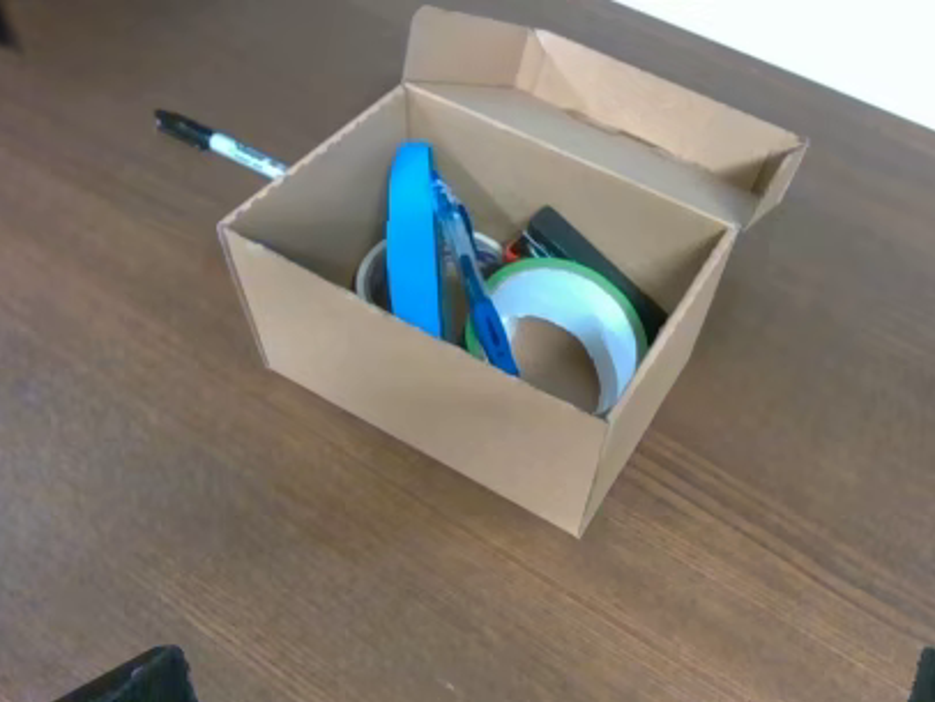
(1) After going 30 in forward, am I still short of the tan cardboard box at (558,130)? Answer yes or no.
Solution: no
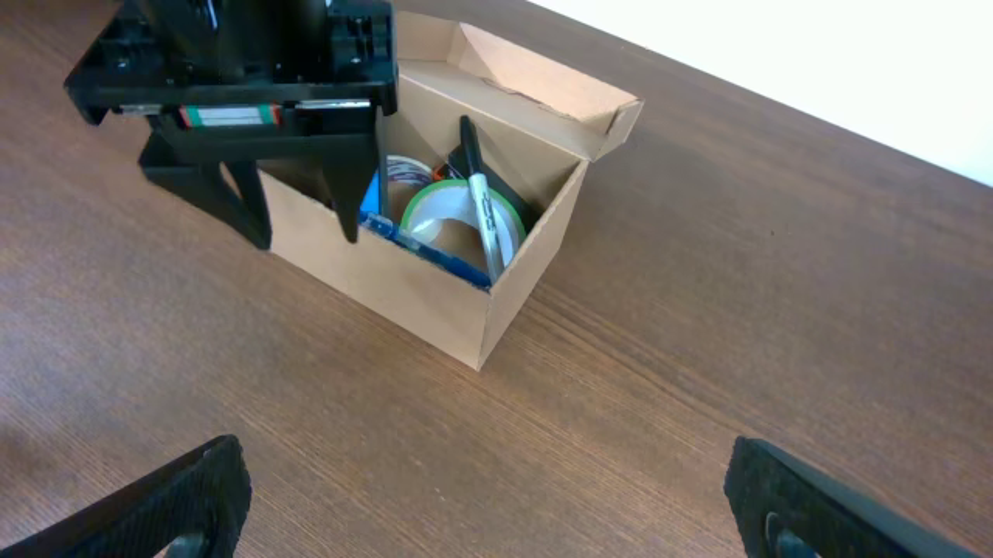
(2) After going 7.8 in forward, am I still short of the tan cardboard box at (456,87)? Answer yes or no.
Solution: yes
